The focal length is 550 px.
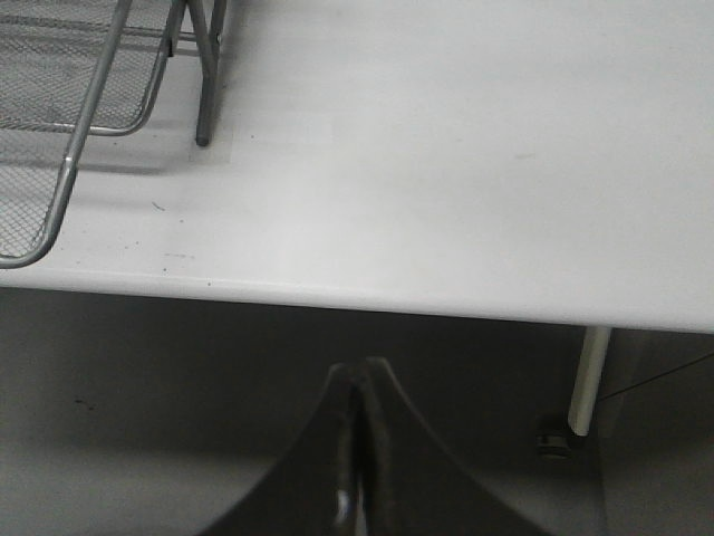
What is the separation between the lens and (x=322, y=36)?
0.462 m

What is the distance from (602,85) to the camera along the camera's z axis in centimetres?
44.9

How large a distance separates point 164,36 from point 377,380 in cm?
33.3

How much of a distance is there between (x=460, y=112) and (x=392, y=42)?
8.7cm

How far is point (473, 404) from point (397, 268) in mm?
749

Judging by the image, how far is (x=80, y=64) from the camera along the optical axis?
0.434 metres

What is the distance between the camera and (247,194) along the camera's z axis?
1.306 feet

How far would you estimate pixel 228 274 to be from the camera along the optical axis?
0.373 m

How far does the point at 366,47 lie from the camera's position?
0.459 meters

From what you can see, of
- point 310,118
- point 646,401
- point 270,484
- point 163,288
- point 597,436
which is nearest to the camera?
point 270,484

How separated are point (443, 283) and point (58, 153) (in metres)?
0.294

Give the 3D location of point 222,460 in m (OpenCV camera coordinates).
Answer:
(-0.239, 0.375, 1.009)

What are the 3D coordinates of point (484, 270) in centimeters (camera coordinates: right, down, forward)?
(9.1, 1.1, 37.9)

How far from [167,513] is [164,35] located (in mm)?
879

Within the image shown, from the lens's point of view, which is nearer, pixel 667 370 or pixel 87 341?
pixel 667 370

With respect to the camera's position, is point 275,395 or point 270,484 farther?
point 275,395

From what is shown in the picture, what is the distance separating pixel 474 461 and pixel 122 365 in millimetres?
690

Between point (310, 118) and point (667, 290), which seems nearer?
point (667, 290)

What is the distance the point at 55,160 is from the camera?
15.89 inches

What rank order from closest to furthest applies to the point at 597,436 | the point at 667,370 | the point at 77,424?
the point at 667,370
the point at 597,436
the point at 77,424

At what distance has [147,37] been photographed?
431 millimetres

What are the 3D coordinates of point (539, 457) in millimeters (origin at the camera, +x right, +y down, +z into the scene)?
(340, 370, 1013)

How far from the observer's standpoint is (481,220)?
0.395 metres
